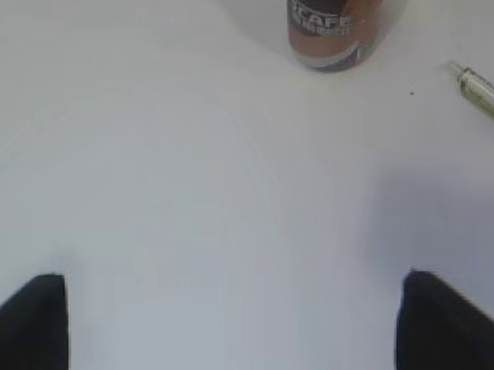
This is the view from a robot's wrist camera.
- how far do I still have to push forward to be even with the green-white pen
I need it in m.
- ~0.295 m
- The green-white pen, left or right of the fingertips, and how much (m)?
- 0.158 m right
